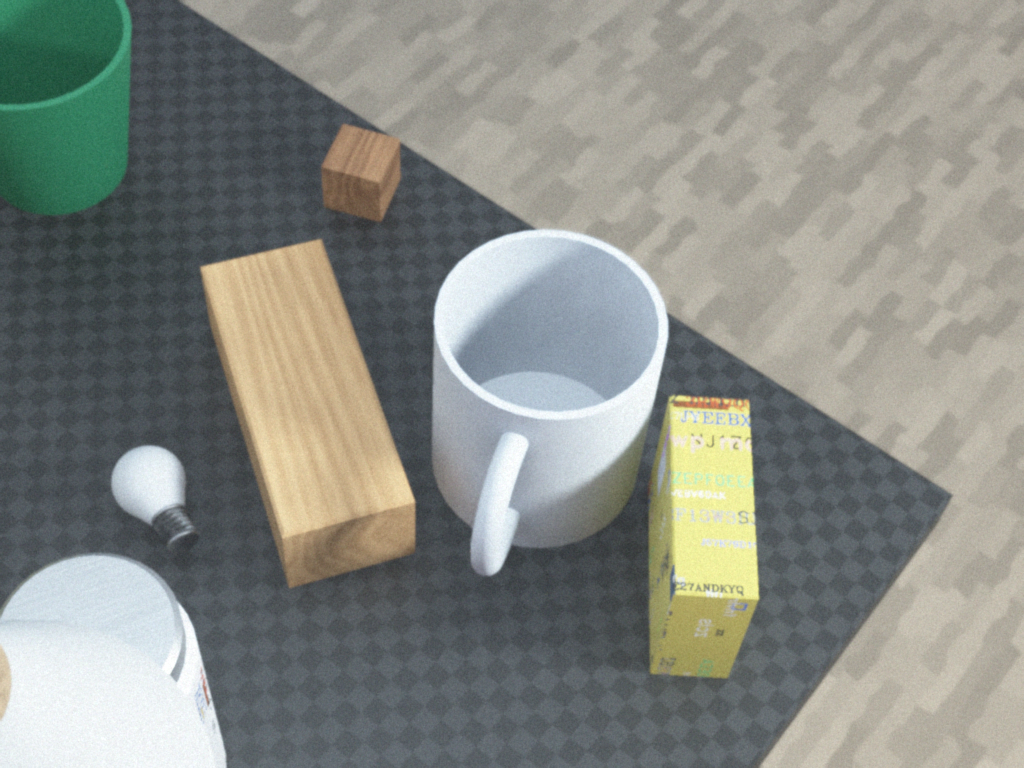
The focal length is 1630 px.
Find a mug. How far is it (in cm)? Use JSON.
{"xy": [549, 356], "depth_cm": 66.5}
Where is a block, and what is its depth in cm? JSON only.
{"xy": [361, 172], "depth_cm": 70.1}
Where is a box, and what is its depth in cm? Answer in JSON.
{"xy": [701, 537], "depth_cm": 56.3}
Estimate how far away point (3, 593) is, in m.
0.61
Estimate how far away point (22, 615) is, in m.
0.48
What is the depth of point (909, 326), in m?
1.66
